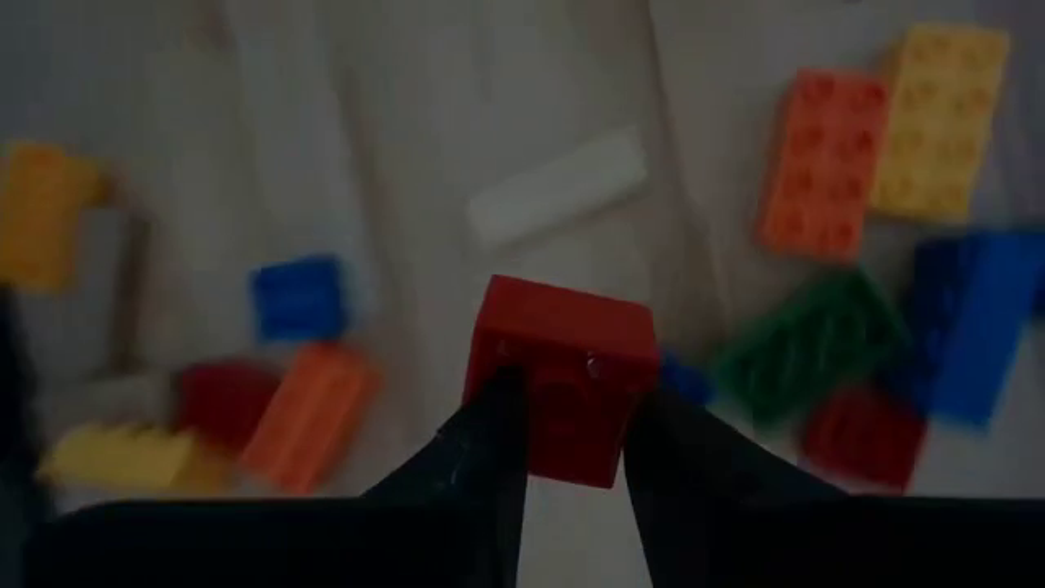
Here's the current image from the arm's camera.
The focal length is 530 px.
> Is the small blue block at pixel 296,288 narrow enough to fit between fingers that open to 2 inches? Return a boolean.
True
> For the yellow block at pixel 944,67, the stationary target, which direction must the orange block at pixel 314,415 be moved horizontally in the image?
Right.
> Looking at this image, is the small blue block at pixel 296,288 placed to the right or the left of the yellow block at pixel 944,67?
Left.
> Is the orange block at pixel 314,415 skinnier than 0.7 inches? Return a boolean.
False
